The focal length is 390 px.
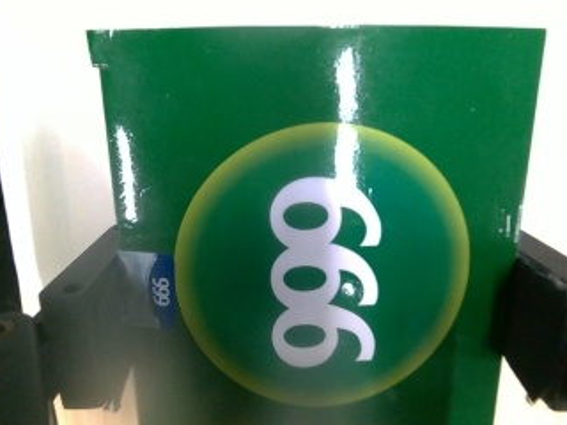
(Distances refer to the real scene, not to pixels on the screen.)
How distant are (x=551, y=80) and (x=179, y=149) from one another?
0.284m

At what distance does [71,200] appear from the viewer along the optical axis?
257mm

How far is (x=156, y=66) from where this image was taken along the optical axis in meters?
0.067

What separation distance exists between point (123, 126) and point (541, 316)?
84 mm

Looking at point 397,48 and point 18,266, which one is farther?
point 18,266

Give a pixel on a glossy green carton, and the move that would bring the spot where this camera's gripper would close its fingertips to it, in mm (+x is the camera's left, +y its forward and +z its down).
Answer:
(323, 220), offset (-2, -41, -5)

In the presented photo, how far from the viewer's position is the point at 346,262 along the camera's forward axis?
0.241 ft

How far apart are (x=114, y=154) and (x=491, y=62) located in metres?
0.069

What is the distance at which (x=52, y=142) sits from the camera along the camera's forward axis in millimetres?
247

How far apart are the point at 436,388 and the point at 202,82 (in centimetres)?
7.7

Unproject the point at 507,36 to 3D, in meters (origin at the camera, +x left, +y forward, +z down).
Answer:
(-0.038, 0.065, -0.030)

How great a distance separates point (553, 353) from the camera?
0.225ft

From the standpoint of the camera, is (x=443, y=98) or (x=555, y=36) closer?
(x=443, y=98)

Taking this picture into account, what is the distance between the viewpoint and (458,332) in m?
0.078

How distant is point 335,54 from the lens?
2.59 inches

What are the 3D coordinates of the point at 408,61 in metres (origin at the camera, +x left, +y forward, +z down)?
(-0.021, 0.066, -0.026)

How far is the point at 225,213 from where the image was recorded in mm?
72
